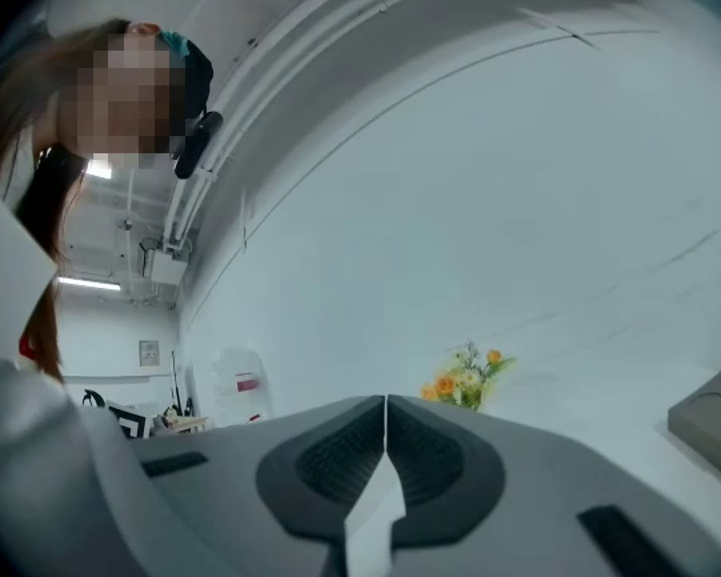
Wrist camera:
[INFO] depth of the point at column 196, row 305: 2374 millimetres
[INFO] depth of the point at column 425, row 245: 596 millimetres
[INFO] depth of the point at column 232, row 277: 1554 millimetres
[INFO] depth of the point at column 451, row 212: 558 millimetres
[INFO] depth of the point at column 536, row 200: 407 millimetres
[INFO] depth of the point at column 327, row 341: 799 millimetres
